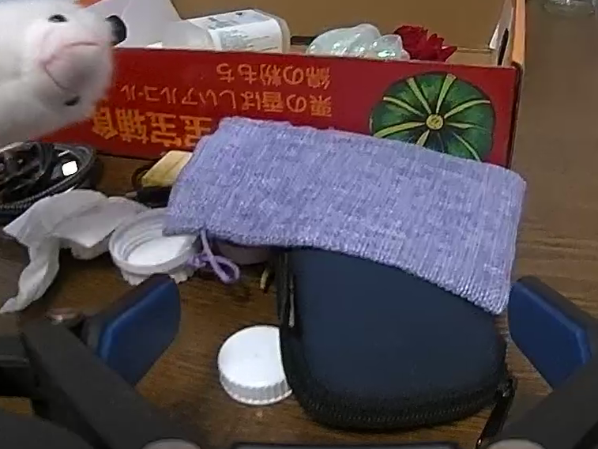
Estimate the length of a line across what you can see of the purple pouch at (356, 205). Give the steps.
True size ≈ 13.7 cm
Endpoints: (186, 163), (515, 244)
Apparent size = √((515 − 186)² + (244 − 163)²) = 339 px
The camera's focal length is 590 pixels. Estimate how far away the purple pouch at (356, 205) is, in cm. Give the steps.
Depth = focal length × true size / apparent size = 590 × 13.7 / 339 = 23.8 cm
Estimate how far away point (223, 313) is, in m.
0.22
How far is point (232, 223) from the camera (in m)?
0.21
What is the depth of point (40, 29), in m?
0.17
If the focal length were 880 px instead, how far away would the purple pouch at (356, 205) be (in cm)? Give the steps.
Depth = focal length × true size / apparent size = 880 × 13.7 / 339 = 35.6 cm
